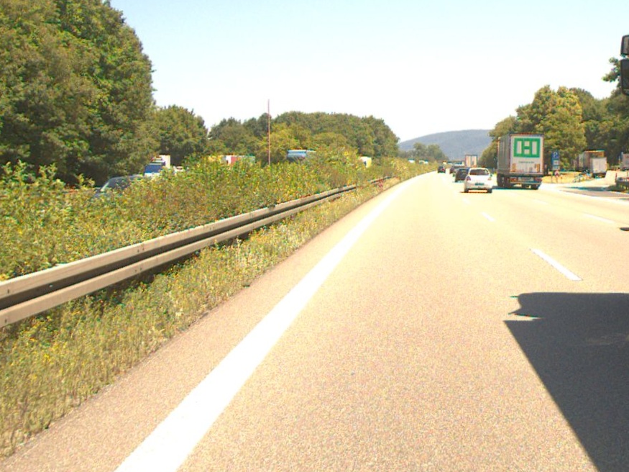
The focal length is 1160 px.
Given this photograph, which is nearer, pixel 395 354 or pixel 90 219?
pixel 395 354

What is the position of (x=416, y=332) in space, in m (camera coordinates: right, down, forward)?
(0.95, 0.85, 10.80)

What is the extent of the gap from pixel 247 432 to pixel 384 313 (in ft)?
17.9

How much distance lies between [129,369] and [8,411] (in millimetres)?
1711

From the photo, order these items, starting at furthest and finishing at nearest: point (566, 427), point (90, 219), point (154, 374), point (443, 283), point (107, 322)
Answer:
1. point (443, 283)
2. point (90, 219)
3. point (107, 322)
4. point (154, 374)
5. point (566, 427)

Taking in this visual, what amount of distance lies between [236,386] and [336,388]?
86cm

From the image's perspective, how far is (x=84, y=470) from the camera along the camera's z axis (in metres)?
6.05

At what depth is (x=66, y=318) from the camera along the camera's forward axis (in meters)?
10.3

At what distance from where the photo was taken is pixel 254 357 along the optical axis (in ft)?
32.2

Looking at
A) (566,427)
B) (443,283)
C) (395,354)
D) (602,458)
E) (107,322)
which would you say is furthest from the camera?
(443,283)

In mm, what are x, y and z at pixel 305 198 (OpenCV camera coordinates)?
(-204, -926, 30018)

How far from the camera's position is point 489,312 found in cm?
1231

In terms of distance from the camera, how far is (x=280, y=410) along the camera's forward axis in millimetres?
7427

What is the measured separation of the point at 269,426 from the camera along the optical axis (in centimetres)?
706

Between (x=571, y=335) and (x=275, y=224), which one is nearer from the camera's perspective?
(x=571, y=335)

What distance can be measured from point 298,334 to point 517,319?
7.86 feet

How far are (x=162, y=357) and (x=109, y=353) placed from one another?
1.45 feet

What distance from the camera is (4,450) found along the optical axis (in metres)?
6.55

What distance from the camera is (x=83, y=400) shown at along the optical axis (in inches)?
314

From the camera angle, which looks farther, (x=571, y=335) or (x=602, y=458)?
(x=571, y=335)

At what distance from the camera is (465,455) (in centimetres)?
625

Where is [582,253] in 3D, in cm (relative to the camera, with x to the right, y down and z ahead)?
(481, 32, 2056)

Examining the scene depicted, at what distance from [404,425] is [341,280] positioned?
341 inches
